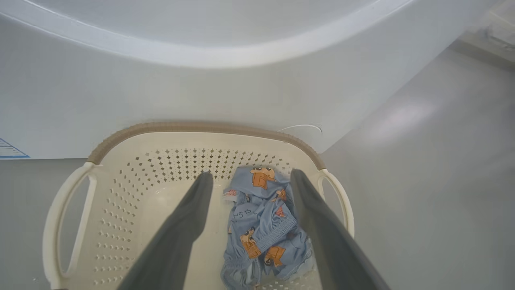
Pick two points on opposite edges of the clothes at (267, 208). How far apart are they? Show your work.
Actual size ≈ 16.3 cm
Endpoints: (267, 167), (267, 274)
Size in pixels = 274 - 167 = 107 px
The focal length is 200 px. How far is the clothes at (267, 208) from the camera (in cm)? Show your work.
Distance = focal length · actual size / size in pixels = 200 · 16.3 / 107 = 30.5 cm
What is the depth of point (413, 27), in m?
0.189
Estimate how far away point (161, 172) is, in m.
0.314
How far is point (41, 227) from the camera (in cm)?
27.3
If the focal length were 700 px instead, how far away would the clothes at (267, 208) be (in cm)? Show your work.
Distance = focal length · actual size / size in pixels = 700 · 16.3 / 107 = 106.6 cm
